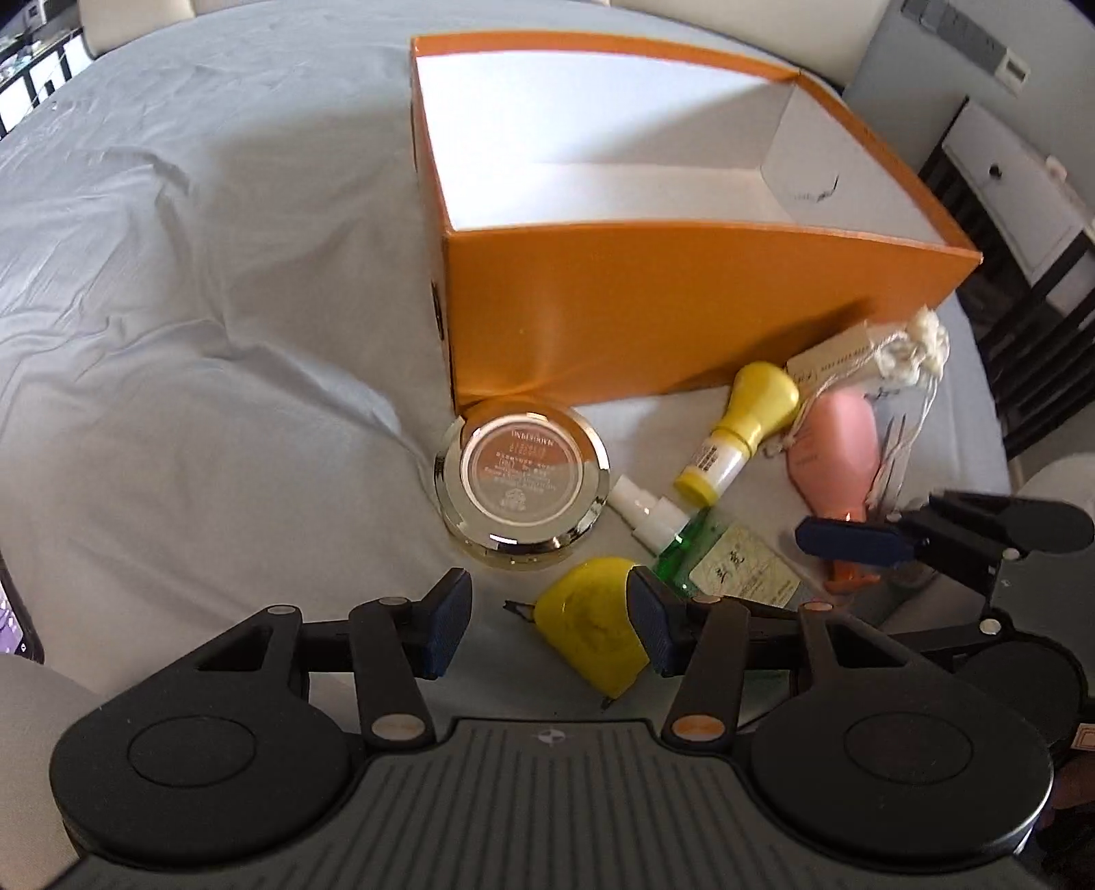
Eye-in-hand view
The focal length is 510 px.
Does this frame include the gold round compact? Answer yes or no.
yes
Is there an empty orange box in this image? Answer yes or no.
yes
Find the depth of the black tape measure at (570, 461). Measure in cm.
black tape measure not visible
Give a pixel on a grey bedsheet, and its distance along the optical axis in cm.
(206, 309), 25.1 centimeters
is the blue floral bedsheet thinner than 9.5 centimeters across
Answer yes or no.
not visible
